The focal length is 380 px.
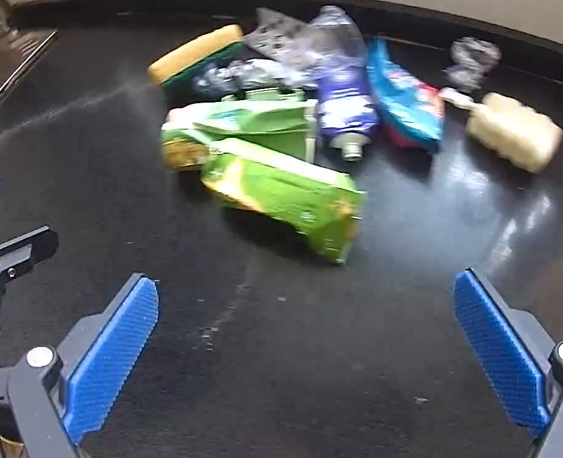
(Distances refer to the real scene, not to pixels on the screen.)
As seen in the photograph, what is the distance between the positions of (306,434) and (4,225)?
39.3cm

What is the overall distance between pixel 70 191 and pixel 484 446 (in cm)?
44.3

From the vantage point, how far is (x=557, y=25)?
0.281 m

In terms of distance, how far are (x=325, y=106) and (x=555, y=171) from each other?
0.758ft

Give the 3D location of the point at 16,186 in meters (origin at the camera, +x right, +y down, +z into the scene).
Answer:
(-0.333, -0.039, 0.391)

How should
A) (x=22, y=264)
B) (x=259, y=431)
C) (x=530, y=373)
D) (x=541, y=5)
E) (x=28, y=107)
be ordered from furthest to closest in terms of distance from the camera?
(x=28, y=107) > (x=541, y=5) > (x=259, y=431) > (x=22, y=264) > (x=530, y=373)

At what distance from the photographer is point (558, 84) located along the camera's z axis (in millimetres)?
323

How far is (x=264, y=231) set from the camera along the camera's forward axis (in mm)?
310

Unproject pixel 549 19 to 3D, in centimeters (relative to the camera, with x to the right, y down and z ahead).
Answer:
(28.3, -21.2, 28.1)

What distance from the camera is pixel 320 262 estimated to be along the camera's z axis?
29.0cm

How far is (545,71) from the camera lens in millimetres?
324

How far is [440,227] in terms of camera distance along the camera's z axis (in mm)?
285

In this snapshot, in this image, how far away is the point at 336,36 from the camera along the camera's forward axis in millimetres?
334

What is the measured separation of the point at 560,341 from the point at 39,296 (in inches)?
17.91

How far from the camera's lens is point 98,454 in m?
0.244

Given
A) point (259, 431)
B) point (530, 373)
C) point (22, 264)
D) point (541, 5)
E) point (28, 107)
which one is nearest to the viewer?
point (530, 373)

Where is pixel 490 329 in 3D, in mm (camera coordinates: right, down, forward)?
(56, 29, 90)

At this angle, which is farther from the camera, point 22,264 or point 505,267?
point 505,267

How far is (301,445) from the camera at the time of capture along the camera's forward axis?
23.2 cm

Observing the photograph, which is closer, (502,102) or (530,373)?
(530,373)

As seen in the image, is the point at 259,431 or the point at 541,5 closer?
the point at 259,431

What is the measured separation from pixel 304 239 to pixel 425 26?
0.906 ft

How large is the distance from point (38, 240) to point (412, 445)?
0.863 feet
